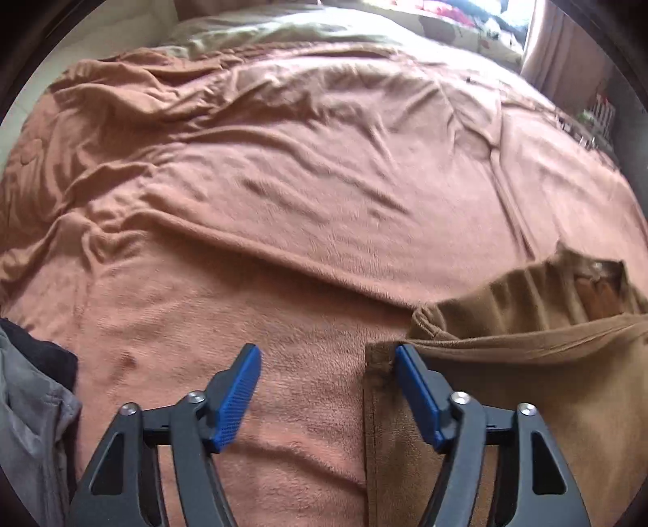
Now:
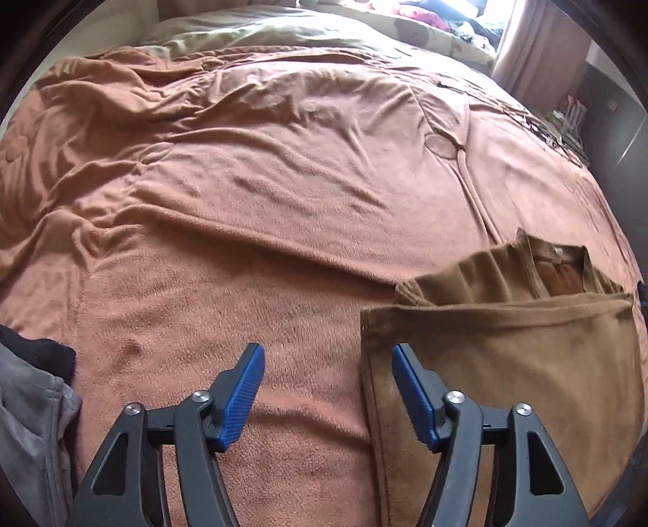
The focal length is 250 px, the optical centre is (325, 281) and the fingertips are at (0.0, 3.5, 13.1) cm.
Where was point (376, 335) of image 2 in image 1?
[381, 372]
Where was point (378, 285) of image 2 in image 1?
[394, 309]
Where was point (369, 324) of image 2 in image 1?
[374, 359]
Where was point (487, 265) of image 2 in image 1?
[523, 285]
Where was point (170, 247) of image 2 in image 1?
[172, 256]
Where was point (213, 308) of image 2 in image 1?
[209, 326]
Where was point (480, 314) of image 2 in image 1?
[506, 347]
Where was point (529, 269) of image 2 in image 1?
[567, 290]
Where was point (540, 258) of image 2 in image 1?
[578, 276]
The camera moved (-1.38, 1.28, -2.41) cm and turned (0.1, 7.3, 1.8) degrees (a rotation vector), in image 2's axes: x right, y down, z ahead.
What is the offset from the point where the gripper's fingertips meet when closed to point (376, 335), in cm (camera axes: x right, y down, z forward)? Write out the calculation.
Match in image 1: (381, 372)
Lens distortion: too large to triangulate
Depth ≈ 14.7 cm
Right of the camera ≈ 3.1 cm
Down from the camera ≈ 3.3 cm
Offset = (right, down, depth) - fingertips = (3.1, 3.3, 14.7) - (0.0, 3.5, 13.1) = (3.1, -0.2, 1.6) cm
Would the fingertips close on that exact spot? no
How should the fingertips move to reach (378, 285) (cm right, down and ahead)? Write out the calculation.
Match in image 1: (394, 309)
Lens distortion: small
Without the rotation = (394, 309) rotated by (-0.1, -7.3, -1.8) degrees = (362, 307)
Parallax in y = 307 - 285 = 22 px
Pixels from centre = 307 - 281 = 26 px
Depth = (focal length * move down - pixels from centre * move ahead) / parallax = (250 * 1.28 - 26 * (-2.41)) / 22 = (320 - (-62.66)) / 22 = 382.66 / 22 = 17.4 cm
Right of the camera = (x - centre x) * depth / focal length = (378 - 325) * 17.4 / 250 = 3.7 cm
Down from the camera = (y - centre y) * depth / focal length = (285 - 281) * 17.4 / 250 = 0.3 cm
Offset = (right, down, depth) - fingertips = (3.7, 0.3, 17.4) - (0.0, 3.5, 13.1) = (3.7, -3.2, 4.3) cm
Would the fingertips close on that exact spot? no
